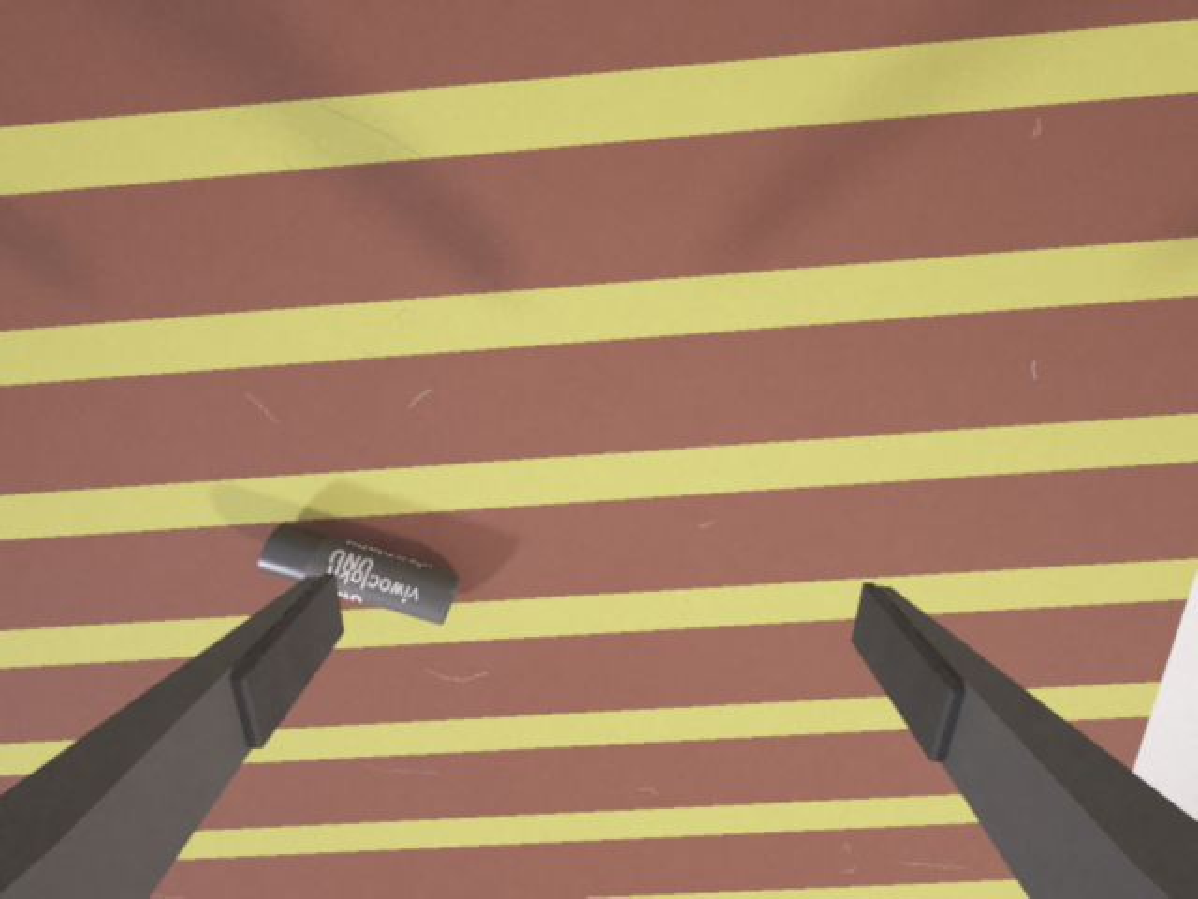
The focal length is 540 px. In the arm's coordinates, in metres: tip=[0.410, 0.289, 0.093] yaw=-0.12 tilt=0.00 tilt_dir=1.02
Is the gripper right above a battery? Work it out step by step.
Battery: at (360, 572)
Spot straight below the gripper: (599, 486)
Gap right in the picture: about -0.063 m
Gap up in the picture: about -0.021 m
Picture right, in the arm's axes = (cos(yaw), sin(yaw)) = (cos(-0.12), sin(-0.12)) = (0.993, -0.120)
Picture up, in the arm's axes = (-sin(yaw), cos(yaw)) = (0.120, 0.993)
Move = gap right * picture right + gap up * picture up = -0.063 * (0.993, -0.120) + (-0.021) * (0.120, 0.993) = (-0.065, -0.013) m
New position = tip + move = (0.410, 0.289) + (-0.065, -0.013) = (0.345, 0.276) m
Length of the move = sqrt((-0.065)^2 + (-0.013)^2) = 0.066 m
Lined up (within 0.02 m)? 0.066 >= 0.02, so no
